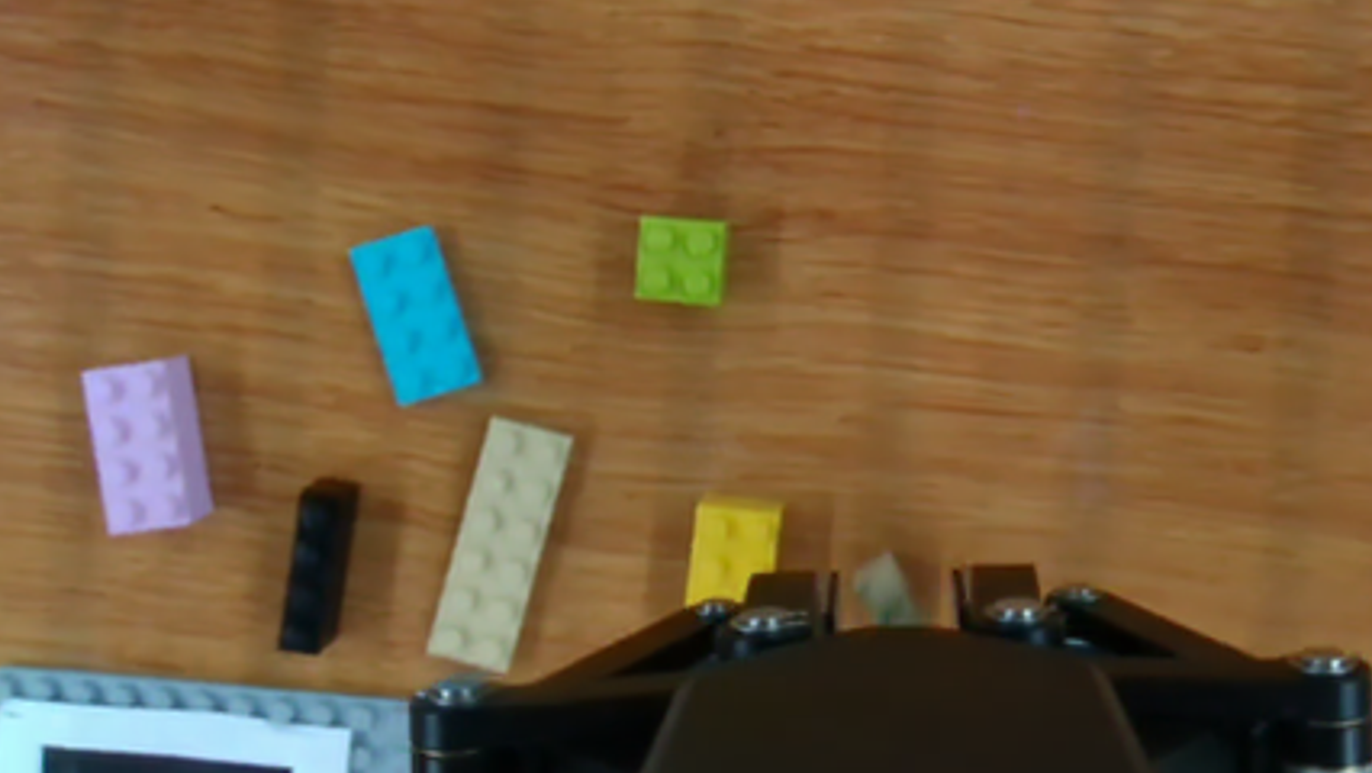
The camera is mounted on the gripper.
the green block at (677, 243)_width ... 1.6cm.
